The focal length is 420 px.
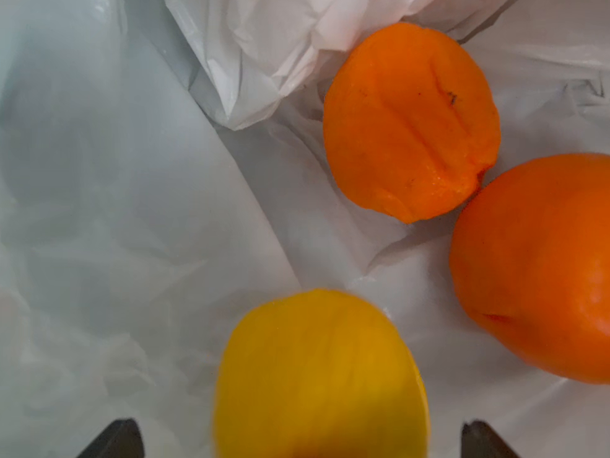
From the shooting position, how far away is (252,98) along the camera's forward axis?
154 millimetres

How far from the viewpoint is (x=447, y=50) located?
0.479 feet

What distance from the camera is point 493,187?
6.16 inches

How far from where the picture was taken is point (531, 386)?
17.6cm

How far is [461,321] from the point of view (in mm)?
183

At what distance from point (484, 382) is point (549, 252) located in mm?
71

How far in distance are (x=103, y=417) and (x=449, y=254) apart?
0.158m

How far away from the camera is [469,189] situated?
14.7 cm

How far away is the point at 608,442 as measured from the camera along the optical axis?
169mm

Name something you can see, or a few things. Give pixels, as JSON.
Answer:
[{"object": "blurred yellow orange", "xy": [321, 416]}]

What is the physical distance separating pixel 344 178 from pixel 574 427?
131 mm

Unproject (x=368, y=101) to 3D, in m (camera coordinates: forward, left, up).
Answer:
(0.145, -0.022, 0.042)

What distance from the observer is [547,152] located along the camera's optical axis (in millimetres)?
188

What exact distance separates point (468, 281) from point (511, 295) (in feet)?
0.062

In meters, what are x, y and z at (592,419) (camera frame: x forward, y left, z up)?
(0.171, -0.114, -0.071)
